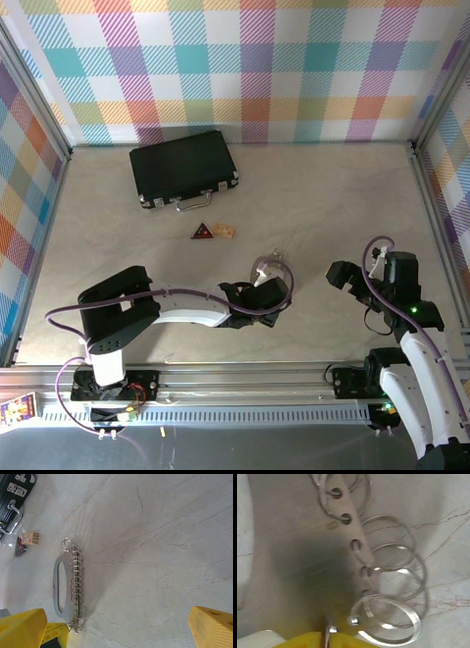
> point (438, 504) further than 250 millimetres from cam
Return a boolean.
false
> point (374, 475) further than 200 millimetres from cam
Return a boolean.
false
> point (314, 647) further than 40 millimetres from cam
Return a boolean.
true
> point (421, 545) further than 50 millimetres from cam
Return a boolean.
true
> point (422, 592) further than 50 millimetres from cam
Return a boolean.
true
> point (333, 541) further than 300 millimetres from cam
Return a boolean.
false
